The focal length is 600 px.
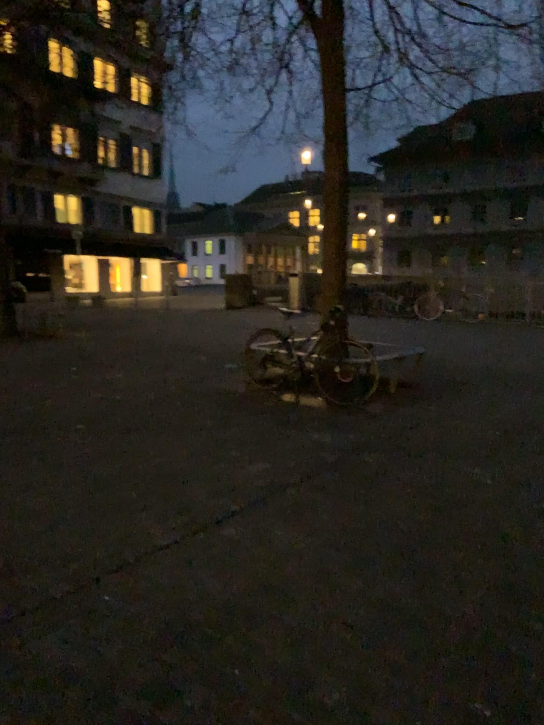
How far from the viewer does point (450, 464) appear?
166 inches

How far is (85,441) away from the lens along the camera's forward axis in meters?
4.61

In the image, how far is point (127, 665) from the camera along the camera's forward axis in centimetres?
202

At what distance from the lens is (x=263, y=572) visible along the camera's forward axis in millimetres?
2684

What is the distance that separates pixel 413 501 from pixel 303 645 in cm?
159

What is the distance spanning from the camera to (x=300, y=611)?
7.79 ft

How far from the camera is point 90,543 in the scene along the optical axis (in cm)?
291

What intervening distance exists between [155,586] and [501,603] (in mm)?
1436

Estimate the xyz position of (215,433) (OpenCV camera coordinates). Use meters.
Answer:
(-0.45, 0.64, 4.88)

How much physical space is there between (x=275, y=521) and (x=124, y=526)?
0.79m

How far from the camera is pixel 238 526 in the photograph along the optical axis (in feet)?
10.4

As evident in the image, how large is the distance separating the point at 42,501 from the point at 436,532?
2.17 meters

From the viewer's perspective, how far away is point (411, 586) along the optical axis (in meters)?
2.59

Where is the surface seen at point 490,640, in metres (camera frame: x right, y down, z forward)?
(0.81, 1.05, 2.23)

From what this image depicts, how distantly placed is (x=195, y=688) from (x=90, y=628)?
54 cm

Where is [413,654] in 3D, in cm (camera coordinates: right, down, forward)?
(50, 106, 213)

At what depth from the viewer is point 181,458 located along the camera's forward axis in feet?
14.0
